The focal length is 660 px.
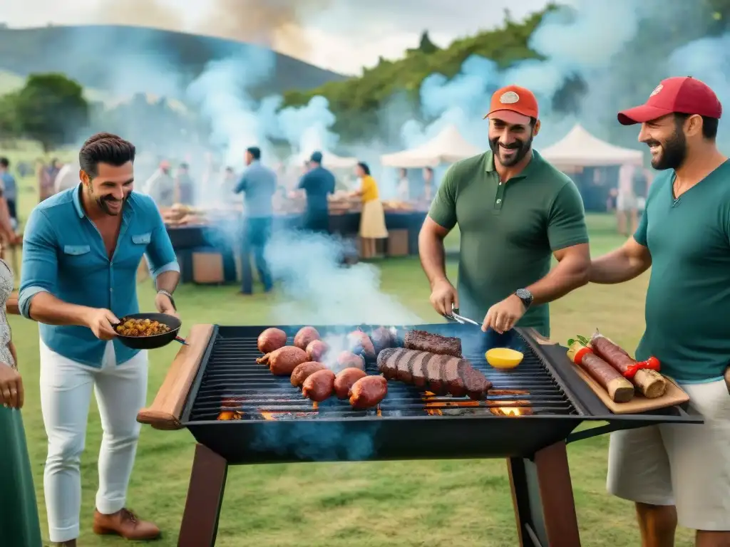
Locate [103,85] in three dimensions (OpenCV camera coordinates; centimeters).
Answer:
(-1471, -1059, 3694)

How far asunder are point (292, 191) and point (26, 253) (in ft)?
43.5

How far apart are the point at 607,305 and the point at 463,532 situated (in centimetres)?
718

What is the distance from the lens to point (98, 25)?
3647 cm

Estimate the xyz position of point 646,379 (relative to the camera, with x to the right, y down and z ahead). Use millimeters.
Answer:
(1112, 417, 2594)

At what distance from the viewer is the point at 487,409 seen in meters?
2.73

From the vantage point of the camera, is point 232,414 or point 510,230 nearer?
point 232,414

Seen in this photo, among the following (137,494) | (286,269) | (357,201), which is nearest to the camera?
(137,494)

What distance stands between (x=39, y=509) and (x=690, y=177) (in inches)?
171

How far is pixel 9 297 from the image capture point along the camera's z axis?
3121 mm

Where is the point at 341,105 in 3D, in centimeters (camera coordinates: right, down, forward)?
(-155, -1088, 4262)

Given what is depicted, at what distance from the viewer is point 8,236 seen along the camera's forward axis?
8867 mm

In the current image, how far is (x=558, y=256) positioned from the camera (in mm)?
3744

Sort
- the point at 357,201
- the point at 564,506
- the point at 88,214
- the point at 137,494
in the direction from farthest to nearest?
1. the point at 357,201
2. the point at 137,494
3. the point at 88,214
4. the point at 564,506

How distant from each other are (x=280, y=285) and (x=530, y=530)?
8756mm

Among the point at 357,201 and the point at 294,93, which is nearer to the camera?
the point at 357,201

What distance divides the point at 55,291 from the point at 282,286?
27.5 feet

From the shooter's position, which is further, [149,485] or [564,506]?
[149,485]

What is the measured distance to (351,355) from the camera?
10.2 feet

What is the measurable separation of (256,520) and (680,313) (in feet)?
9.09

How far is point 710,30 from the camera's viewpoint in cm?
2877

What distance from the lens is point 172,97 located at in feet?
111

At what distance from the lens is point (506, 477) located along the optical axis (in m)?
4.70
